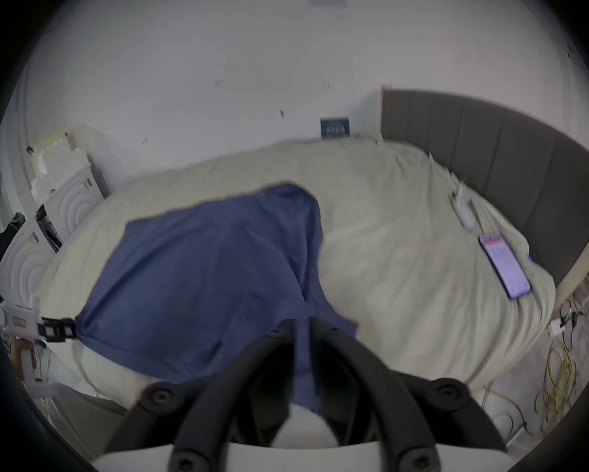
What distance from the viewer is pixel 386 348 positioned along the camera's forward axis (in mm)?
196

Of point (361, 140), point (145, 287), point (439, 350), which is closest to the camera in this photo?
point (439, 350)

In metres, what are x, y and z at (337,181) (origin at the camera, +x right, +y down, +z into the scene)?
(0.122, -0.155, 0.513)

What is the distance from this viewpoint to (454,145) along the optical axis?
407mm

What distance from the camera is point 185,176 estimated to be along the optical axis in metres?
0.811

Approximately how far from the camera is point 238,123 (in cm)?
97.8

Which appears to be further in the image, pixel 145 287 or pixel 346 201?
pixel 346 201

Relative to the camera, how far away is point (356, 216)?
39.2cm

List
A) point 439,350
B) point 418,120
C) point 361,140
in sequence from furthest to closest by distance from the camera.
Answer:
point 361,140, point 418,120, point 439,350

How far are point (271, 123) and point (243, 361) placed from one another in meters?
1.184

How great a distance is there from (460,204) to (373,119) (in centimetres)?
92.6

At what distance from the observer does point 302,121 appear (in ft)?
3.270

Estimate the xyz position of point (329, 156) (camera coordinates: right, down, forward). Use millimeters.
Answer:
(135, -310, 686)

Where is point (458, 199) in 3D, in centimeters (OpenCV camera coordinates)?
(40.0, -9.1, 34.2)

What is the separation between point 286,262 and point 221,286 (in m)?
0.119

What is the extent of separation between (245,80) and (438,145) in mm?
1017

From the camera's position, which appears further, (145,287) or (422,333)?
(145,287)

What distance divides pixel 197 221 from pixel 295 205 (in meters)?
0.253

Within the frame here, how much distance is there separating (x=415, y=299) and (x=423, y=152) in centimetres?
61.9

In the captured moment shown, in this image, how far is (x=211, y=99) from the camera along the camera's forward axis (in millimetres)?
862

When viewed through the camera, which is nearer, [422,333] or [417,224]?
[422,333]

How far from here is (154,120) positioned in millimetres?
874

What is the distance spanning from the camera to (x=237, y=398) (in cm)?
4.4
